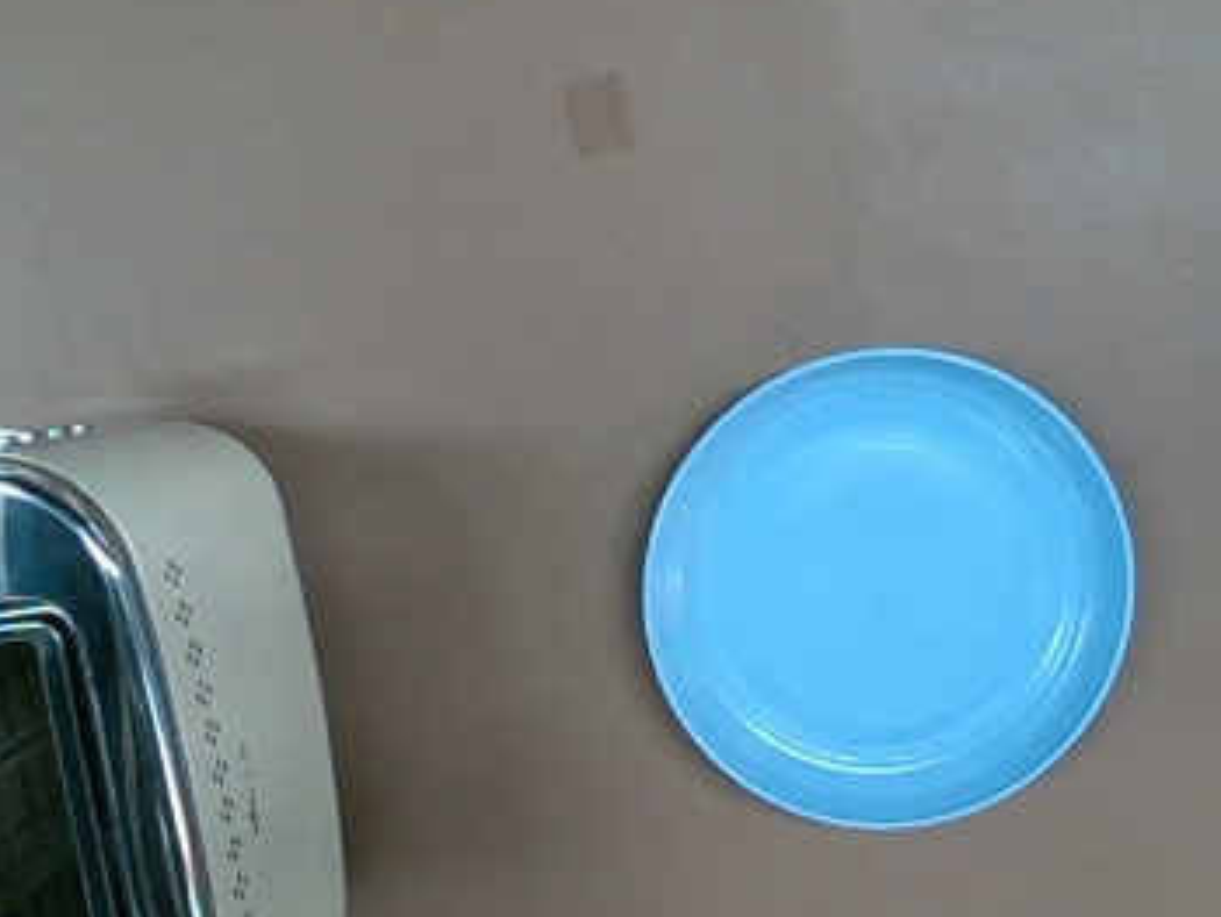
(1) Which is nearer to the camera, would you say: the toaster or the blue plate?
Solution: The toaster.
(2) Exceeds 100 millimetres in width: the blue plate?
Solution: Yep.
